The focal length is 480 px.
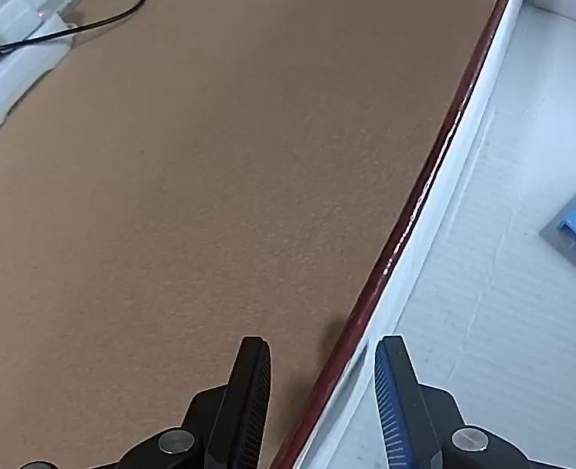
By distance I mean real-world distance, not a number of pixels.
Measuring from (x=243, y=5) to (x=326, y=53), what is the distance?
76 mm

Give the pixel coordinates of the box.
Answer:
(456, 148)

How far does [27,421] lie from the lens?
172 millimetres

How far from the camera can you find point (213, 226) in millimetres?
202

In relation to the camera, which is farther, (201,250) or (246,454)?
(201,250)

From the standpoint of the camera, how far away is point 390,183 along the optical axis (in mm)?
198

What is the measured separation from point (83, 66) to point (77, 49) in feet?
0.08

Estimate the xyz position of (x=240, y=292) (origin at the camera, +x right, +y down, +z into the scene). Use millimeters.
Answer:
(-19, 23, 185)

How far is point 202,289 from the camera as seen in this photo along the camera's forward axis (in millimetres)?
189

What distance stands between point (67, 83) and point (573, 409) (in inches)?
12.47

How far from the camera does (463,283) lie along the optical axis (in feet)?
0.56

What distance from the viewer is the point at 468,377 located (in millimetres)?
155

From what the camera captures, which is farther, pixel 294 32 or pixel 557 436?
pixel 294 32

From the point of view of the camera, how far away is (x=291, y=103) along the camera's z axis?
0.23 meters

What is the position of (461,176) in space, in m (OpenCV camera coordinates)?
(0.073, -0.025, 0.190)

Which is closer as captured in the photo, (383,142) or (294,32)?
(383,142)

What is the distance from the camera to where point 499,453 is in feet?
0.23

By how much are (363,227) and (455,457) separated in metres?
0.12
